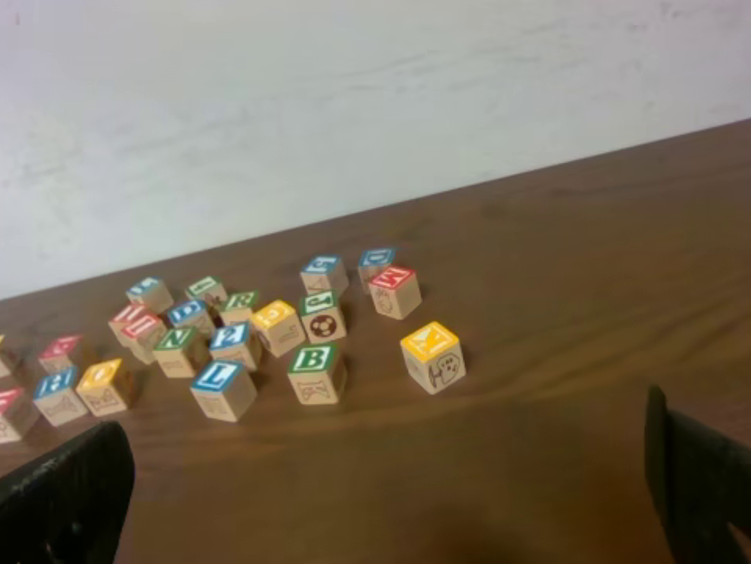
**Question:** Is the axis the gripper points along within 2 in of the yellow block at x=434, y=337?
1) No
2) Yes
**Answer:** 1

**Question:** Measured directly from the gripper's fingertips, is the pale block at x=395, y=292 at most 7 in away?
1) No
2) Yes
**Answer:** 1

